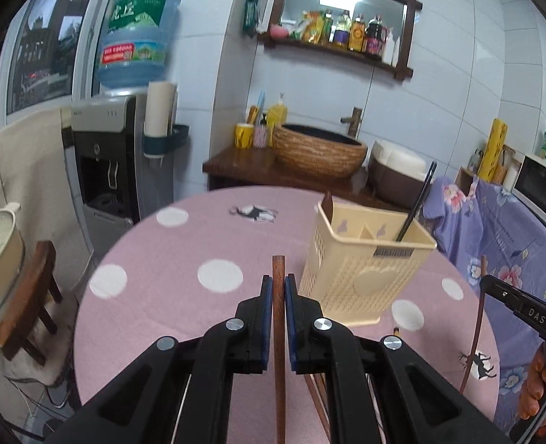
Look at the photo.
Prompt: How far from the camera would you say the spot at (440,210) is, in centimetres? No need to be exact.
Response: 64 centimetres

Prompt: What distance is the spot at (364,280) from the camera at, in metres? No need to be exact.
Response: 0.23 metres

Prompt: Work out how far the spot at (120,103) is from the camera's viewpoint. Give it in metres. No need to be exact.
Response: 0.46 metres

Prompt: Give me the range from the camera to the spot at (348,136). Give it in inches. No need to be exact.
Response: 37 inches

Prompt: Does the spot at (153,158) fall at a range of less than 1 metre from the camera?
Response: yes

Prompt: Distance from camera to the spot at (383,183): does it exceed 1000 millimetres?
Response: no

